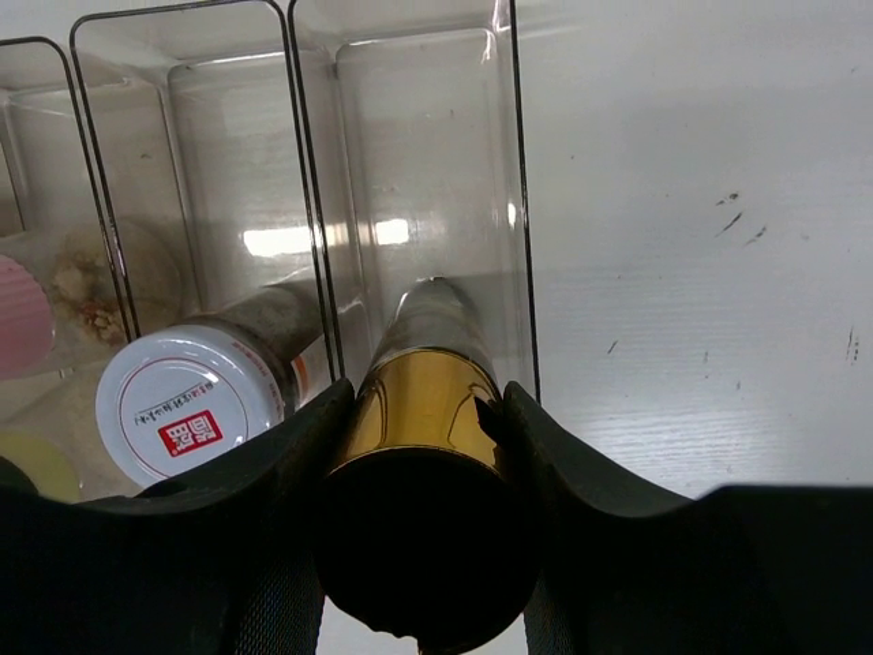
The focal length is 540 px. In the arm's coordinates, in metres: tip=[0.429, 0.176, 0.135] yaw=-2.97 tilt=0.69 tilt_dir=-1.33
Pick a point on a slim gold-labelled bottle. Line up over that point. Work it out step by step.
Slim gold-labelled bottle: pixel (426, 545)
Going straight down, the gripper lands at: (427, 392)
Error right in the picture ≈ 0.006 m
Error up in the picture ≈ -0.009 m
Picture right, in the arm's axes = (cos(yaw), sin(yaw)) = (cos(-2.97), sin(-2.97)) = (-0.985, -0.171)
Picture up, in the arm's axes = (-sin(yaw), cos(yaw)) = (0.171, -0.985)
Move = error right × picture right + error up × picture up = 0.006 × (-0.985, -0.171) + (-0.009) × (0.171, -0.985) = (-0.007, 0.008) m
Goal = tip + move = (0.429, 0.176) + (-0.007, 0.008) = (0.422, 0.184) m
Length of the move = √((-0.007)² + 0.008²) = 0.011 m
Lined up before the move (within 0.02 m)? 0.011 < 0.02, so yes
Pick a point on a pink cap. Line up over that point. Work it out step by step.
Pink cap: pixel (25, 310)
Going straight down, the gripper lands at: (427, 392)
Error right in the picture ≈ -0.137 m
Error up in the picture ≈ 0.018 m
Picture right, in the arm's axes = (cos(yaw), sin(yaw)) = (cos(-2.97), sin(-2.97)) = (-0.985, -0.171)
Picture up, in the arm's axes = (-sin(yaw), cos(yaw)) = (0.171, -0.985)
Move = error right × picture right + error up × picture up = -0.137 × (-0.985, -0.171) + 0.018 × (0.171, -0.985) = (0.138, 0.006) m
Goal = tip + move = (0.429, 0.176) + (0.138, 0.006) = (0.567, 0.182) m
Length of the move = √(0.138² + 0.006²) = 0.138 m
Lined up before the move (within 0.02 m)? 0.138 ≥ 0.02, so no
